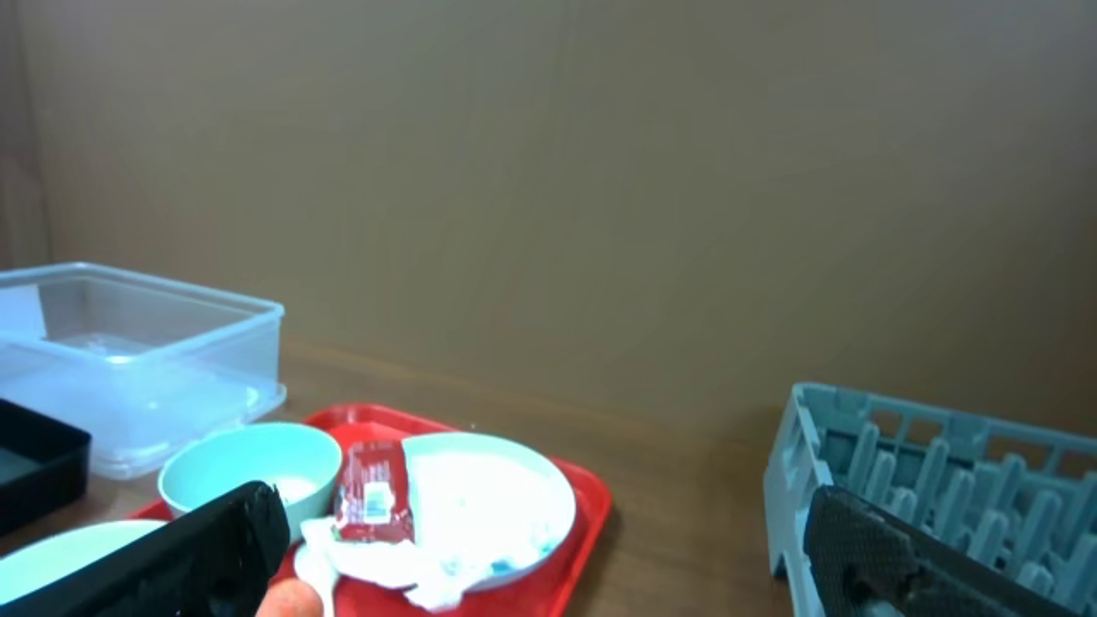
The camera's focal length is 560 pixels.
Measure the width of the red wrapper from the image. 0.050 m.
Which one is deeper in the image, the red tray or the red wrapper? The red tray.
